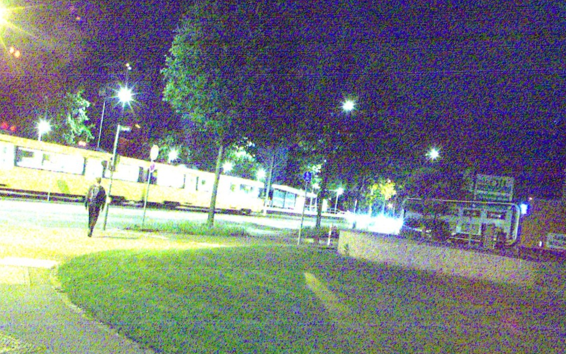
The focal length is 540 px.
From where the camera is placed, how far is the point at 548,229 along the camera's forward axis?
60.8 meters

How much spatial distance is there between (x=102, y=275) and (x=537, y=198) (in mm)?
61277

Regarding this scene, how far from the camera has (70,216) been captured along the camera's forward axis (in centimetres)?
2444

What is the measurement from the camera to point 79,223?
21.5m

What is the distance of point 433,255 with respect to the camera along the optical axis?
808 centimetres

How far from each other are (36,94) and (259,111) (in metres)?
37.1

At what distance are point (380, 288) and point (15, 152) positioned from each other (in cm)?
2887

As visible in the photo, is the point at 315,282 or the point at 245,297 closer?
the point at 245,297

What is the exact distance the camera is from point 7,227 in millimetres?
15244

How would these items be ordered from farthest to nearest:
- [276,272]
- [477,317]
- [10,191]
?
[10,191], [276,272], [477,317]

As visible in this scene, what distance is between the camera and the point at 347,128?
35.7m

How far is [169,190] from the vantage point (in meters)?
43.1

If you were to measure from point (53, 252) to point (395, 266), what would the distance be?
21.8ft

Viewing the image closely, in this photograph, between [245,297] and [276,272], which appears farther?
[276,272]

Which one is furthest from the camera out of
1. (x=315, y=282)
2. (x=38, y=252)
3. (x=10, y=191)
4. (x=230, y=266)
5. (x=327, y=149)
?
(x=327, y=149)

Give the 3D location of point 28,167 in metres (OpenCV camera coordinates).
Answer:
(-15.67, -0.64, 31.65)

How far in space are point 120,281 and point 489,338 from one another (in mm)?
4545

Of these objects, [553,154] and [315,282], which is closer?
[315,282]

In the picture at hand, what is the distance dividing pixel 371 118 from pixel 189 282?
34.2 metres

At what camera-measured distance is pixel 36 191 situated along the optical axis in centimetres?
3155

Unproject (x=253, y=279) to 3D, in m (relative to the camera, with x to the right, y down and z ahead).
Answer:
(-0.39, 1.28, 7.00)

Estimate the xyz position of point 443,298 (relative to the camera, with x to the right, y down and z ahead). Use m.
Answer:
(1.83, 1.36, 6.58)

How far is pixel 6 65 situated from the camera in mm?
68631
